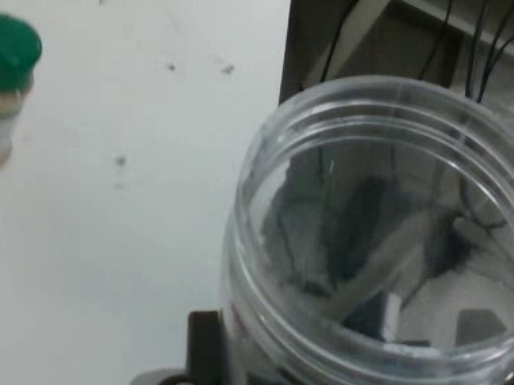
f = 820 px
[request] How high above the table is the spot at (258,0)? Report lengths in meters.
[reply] 0.000 metres
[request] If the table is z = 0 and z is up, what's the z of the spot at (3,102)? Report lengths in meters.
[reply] 0.069 metres
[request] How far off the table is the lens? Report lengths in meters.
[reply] 0.430 metres
